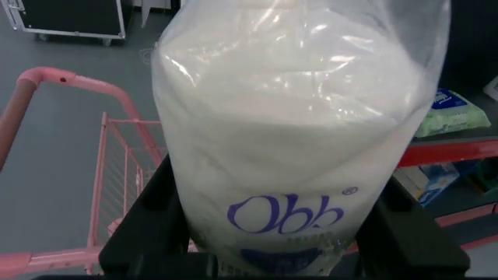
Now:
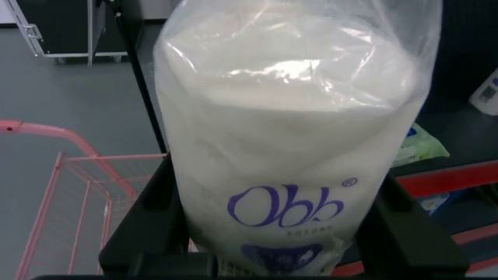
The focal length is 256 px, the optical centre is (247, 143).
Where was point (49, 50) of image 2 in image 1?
[30, 25]
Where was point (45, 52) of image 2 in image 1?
[26, 26]
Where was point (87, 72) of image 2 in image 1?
[74, 53]
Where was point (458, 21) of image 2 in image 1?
[477, 23]
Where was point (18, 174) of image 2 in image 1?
out of view
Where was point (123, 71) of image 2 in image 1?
[113, 56]
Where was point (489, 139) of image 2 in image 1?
out of view
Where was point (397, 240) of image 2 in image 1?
on the gripper
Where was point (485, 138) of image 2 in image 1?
out of view
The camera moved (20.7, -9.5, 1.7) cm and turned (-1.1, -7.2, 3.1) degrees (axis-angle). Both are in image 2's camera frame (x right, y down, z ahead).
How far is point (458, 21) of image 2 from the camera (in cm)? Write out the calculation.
In image 1: (477, 23)
Lens distortion: small
With the camera's turn undone = (477, 23) rotated by (1.1, 7.2, -3.1) degrees = (537, -15)
Parallax in x = 537 − 458 = 79 px
Pixels from centre = 537 − 247 = 290 px
Depth = (focal length × move right − pixels from centre × move ahead) / parallax = (256 × 20.7 − 290 × 1.7) / 79 = (5299.2 − 493) / 79 = 4806.2 / 79 = 60.8 cm
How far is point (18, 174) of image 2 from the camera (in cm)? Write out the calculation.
In image 1: out of view, so can't triangulate
Estimated depth ≈ 155.5 cm
